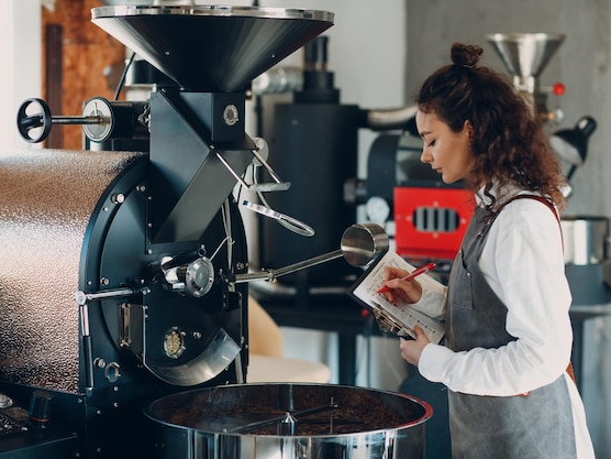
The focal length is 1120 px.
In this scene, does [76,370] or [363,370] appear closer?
[76,370]

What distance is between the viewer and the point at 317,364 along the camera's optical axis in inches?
147

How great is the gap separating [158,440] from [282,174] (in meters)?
2.48

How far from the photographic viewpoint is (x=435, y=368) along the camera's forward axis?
6.94ft

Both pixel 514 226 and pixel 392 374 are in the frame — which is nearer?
pixel 514 226

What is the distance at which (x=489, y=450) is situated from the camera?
2207 mm

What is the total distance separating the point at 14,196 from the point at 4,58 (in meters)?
1.27

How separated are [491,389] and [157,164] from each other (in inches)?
29.3

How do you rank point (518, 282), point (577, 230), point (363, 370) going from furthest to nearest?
1. point (363, 370)
2. point (577, 230)
3. point (518, 282)

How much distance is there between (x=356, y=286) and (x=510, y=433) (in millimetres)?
414

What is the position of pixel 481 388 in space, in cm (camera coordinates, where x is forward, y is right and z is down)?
(206, 32, 29)

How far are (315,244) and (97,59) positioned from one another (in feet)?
5.39

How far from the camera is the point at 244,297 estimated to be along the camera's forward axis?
2.36m

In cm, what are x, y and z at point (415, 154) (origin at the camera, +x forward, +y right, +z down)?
(408, 40, -27)

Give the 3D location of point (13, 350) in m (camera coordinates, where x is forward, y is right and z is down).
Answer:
(2.20, -0.57, 0.24)

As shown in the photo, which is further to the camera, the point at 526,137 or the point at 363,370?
the point at 363,370

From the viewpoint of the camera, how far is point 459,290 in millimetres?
2211

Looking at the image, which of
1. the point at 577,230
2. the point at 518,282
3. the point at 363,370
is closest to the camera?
the point at 518,282

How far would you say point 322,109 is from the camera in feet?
14.3

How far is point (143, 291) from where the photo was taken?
2.08m

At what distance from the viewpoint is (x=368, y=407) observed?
216cm

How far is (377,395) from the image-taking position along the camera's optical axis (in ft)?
7.04

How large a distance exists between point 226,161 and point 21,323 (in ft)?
1.70
